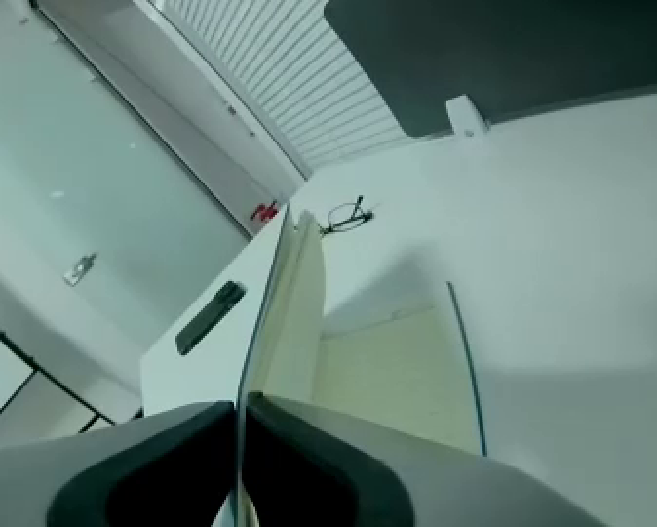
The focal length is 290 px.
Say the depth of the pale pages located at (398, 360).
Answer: 22.4 cm
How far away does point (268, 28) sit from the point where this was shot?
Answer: 46.4 cm
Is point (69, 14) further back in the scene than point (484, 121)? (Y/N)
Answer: Y
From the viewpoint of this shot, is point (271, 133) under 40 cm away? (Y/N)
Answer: N
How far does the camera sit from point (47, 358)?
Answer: 121.6 cm
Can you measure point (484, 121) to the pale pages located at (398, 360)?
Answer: 32.3 cm
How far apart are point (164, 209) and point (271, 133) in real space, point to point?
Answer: 98.7 cm
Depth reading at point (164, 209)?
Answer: 138.0 cm
